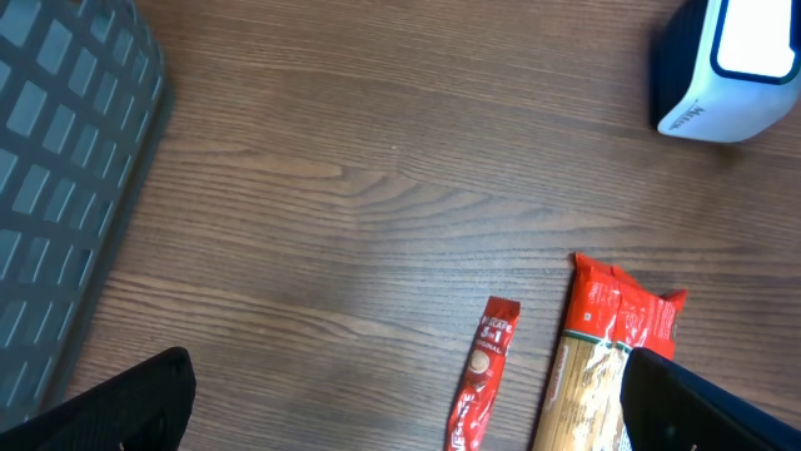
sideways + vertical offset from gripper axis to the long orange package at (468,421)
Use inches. right: 2.0 inches; down: 7.6 inches
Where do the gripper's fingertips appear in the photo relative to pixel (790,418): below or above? above
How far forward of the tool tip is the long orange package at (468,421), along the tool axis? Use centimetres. 13.9 centimetres
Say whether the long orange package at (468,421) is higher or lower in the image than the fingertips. lower
